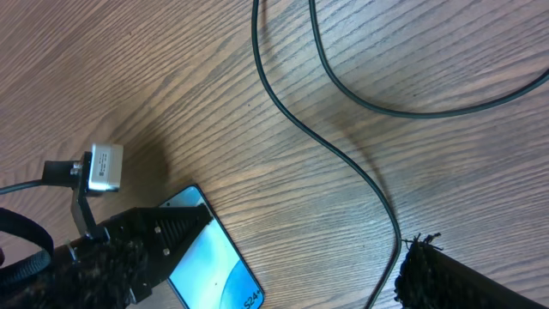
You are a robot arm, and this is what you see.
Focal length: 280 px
how far away is point 390,138 from the camera in this shot
I need it in m. Answer: about 0.241 meters
Say which is nearer to the lens: point 443,227 or point 113,91. Answer: point 443,227
what is distance of point 21,155 to the camera
I need it in m. Answer: about 0.374 meters
